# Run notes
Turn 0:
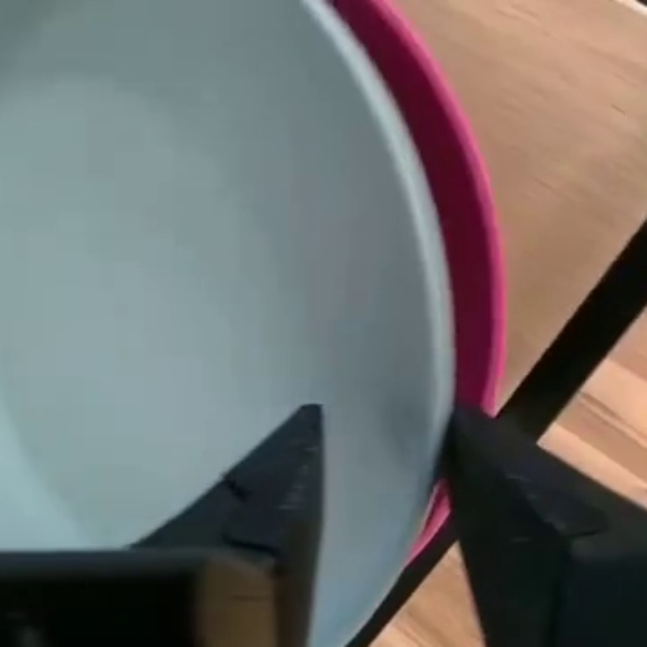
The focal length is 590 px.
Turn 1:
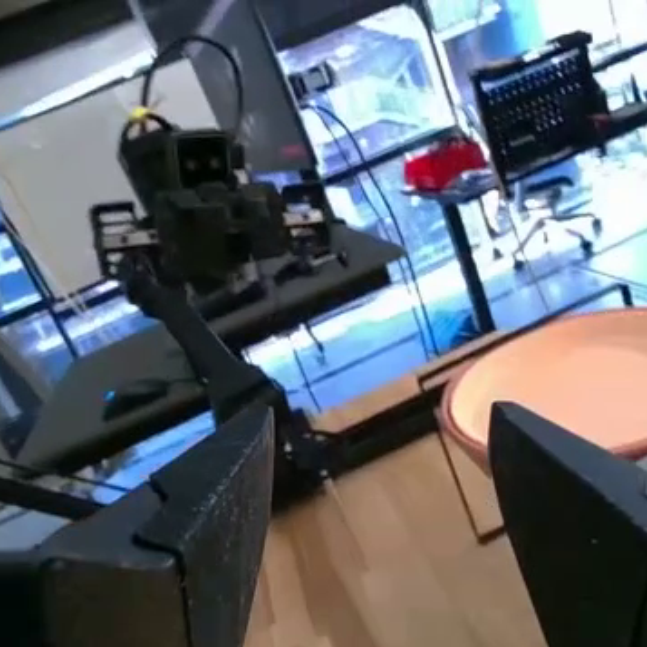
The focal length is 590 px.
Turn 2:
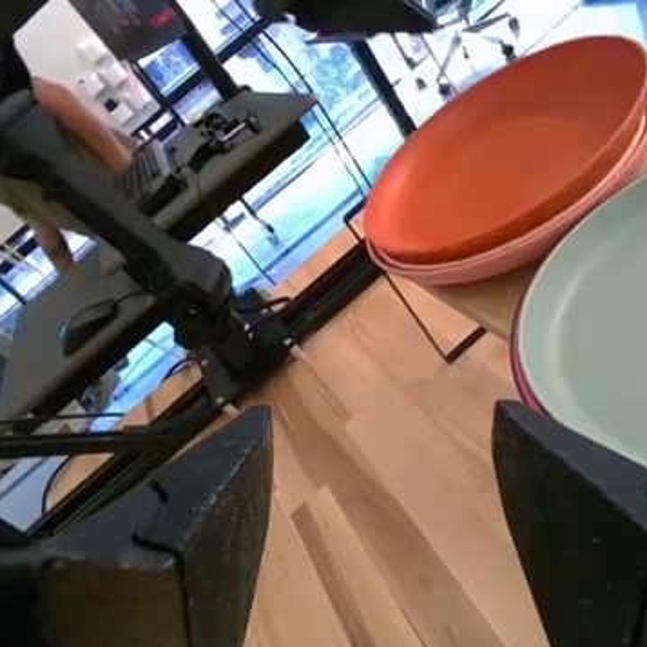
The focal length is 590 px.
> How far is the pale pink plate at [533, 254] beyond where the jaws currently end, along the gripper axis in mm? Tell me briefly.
Roughly 222 mm.
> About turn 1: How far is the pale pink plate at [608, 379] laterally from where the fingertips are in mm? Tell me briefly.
Probably 194 mm right.
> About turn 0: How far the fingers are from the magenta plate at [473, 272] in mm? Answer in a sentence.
The fingertips are 41 mm from the magenta plate at [473, 272].
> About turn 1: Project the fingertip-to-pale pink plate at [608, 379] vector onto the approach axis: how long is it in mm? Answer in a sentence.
I'd say 295 mm.
